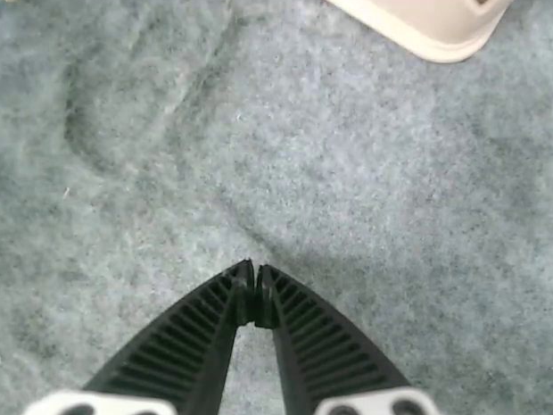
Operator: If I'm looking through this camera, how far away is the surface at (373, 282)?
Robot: About 5.6 in from the camera.
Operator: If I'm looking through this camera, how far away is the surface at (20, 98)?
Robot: About 5.6 in from the camera.
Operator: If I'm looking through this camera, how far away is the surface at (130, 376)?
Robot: About 3.3 in from the camera.
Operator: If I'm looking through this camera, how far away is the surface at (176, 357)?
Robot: About 3.5 in from the camera.
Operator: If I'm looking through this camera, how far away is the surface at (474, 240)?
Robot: About 5.7 in from the camera.
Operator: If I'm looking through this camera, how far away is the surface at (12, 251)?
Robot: About 5.4 in from the camera.
